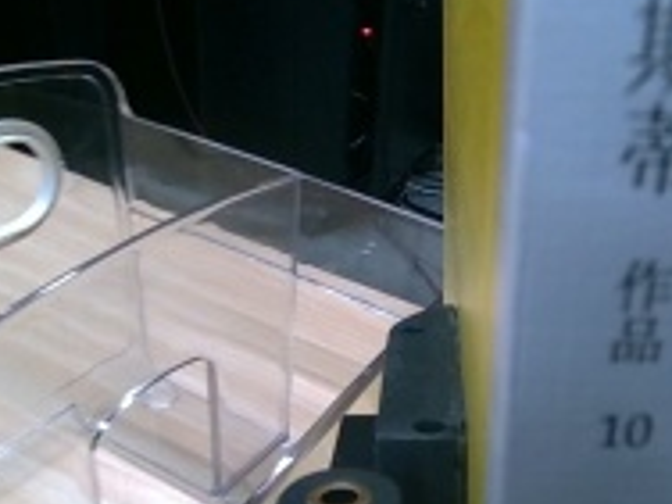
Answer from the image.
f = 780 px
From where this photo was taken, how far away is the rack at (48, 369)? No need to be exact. 8 inches.
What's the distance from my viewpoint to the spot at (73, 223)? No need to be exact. 12 inches.
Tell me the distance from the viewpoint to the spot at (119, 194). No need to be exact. 12 inches.
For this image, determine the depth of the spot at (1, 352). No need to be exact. 8 inches.
